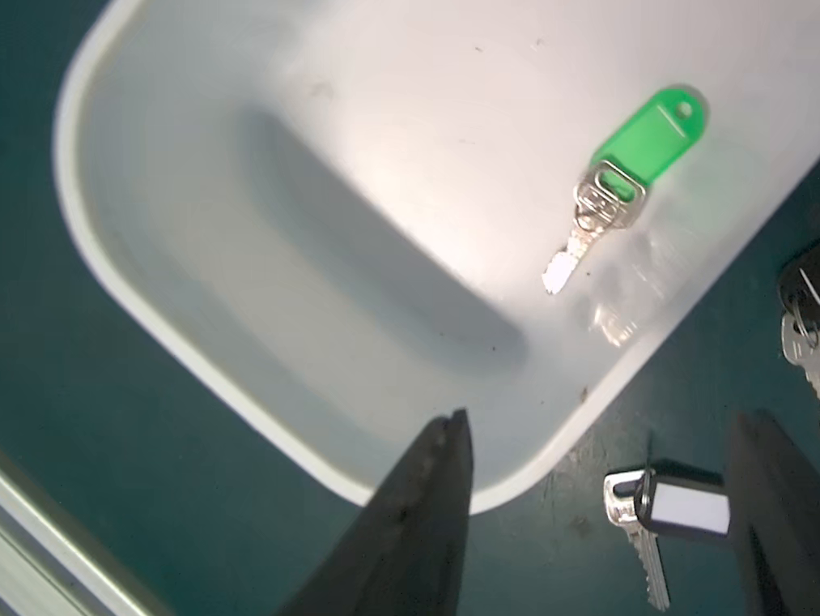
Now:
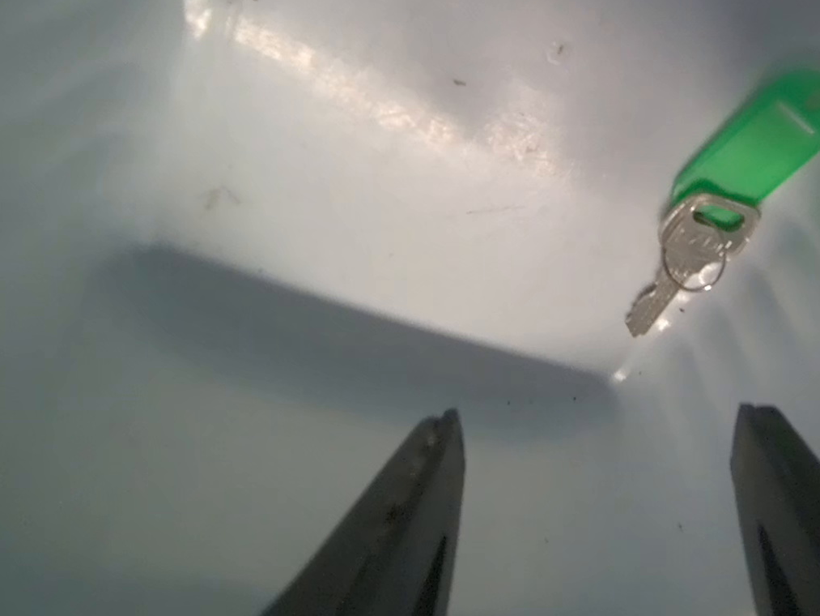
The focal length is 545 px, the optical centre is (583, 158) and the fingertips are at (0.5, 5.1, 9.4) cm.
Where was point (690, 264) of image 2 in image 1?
[596, 222]
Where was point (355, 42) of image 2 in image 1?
[425, 15]
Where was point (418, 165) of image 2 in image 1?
[441, 100]
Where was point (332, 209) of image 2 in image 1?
[385, 116]
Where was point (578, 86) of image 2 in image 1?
[543, 68]
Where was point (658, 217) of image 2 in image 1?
[579, 180]
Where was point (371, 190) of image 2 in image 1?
[412, 108]
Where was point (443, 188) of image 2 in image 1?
[451, 119]
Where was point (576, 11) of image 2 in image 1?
[545, 25]
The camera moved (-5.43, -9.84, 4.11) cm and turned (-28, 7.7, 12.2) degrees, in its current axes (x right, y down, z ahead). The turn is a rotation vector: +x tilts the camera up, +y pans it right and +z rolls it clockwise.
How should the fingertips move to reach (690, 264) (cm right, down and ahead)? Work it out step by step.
In image 1: (596, 222)
Lens distortion: small
Without the rotation = (596, 222) rotated by (28, -7.7, -12.2) degrees = (504, -49)
Shift in y = -49 - 264 = -313 px
Pixels from centre = -49 - 158 = -207 px
Depth = (focal length * move down - pixels from centre * move ahead) / shift = (545 * (-9.84) - (-207) * 4.11) / (-313) = (-5362.8 - (-850.77)) / (-313) = -4512.03 / (-313) = 14.4 cm
Right of the camera ≈ 2.8 cm
Down from the camera ≈ 2.6 cm
From the fingertips = (right, down, depth) - fingertips = (2.8, 2.6, 14.4) - (0.5, 5.1, 9.4) = (2.3, -2.5, 5.0) cm
If I closed now, would that point be between the fingertips? no
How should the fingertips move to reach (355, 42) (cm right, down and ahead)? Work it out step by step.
In image 1: (425, 15)
Lens distortion: small
Without the rotation = (425, 15) rotated by (28, -7.7, -12.2) degrees = (205, -298)
Shift in y = -298 - 42 = -340 px
Pixels from centre = -298 - 158 = -456 px
Depth = (focal length * move down - pixels from centre * move ahead) / shift = (545 * (-9.84) - (-456) * 4.11) / (-340) = (-5362.8 - (-1874.16)) / (-340) = -3488.64 / (-340) = 10.3 cm
Right of the camera ≈ -4.3 cm
Down from the camera ≈ -2.0 cm
From the fingertips = (right, down, depth) - fingertips = (-4.3, -2.0, 10.3) - (0.5, 5.1, 9.4) = (-4.8, -7.1, 0.9) cm
If I closed now, would that point be between the fingertips? no
